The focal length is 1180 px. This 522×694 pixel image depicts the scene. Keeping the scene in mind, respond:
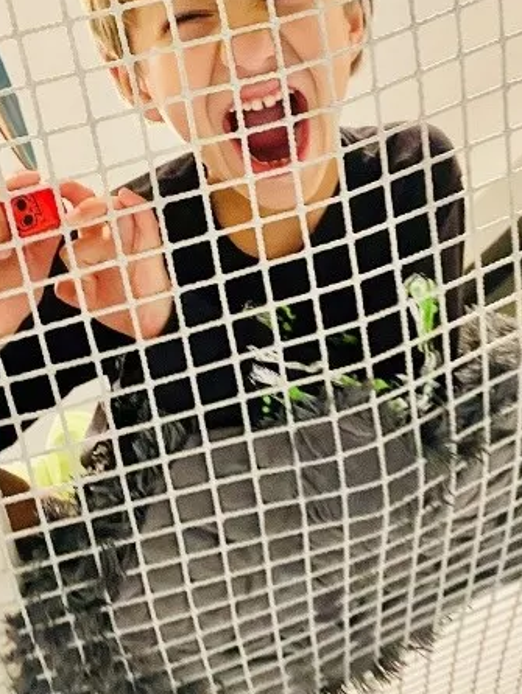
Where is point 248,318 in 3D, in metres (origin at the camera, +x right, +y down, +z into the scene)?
(0.00, -0.01, 0.37)

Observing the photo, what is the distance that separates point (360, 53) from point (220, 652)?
0.22 metres

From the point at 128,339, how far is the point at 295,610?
0.39ft

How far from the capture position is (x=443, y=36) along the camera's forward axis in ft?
1.86

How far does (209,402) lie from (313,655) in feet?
0.42

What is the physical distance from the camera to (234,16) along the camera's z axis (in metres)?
0.34

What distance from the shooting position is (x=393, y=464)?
40 centimetres

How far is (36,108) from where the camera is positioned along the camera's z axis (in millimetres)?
321

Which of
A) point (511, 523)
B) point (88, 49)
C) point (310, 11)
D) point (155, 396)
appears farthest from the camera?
point (88, 49)

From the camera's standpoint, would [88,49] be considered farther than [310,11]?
Yes

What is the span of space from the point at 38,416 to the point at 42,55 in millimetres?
353

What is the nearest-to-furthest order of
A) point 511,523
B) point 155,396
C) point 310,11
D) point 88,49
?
point 310,11, point 155,396, point 511,523, point 88,49

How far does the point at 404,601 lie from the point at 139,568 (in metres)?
0.13

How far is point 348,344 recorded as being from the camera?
0.40 meters

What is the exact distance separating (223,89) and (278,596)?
0.19 metres

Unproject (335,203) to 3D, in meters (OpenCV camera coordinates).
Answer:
(0.02, -0.05, 0.37)

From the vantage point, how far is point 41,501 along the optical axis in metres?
0.38

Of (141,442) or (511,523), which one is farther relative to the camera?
(511,523)

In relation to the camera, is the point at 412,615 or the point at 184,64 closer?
the point at 184,64

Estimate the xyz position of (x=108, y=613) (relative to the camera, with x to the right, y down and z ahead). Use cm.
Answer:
(-5, 9, 39)

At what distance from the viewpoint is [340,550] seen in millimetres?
416

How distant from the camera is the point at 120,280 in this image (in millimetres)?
336

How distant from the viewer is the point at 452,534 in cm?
44
